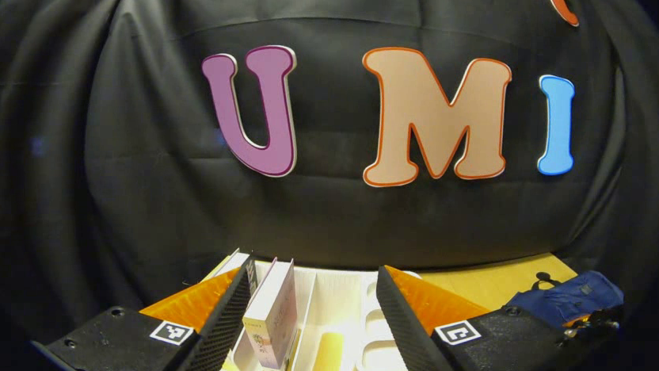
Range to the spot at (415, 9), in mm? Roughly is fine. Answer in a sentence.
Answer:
The distance between the lens and the spot at (415, 9) is 401 mm.
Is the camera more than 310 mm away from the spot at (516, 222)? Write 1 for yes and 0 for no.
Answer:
1
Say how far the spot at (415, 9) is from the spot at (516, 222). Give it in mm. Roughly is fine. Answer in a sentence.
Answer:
The spot at (516, 222) lies at a distance from the spot at (415, 9) of about 661 mm.
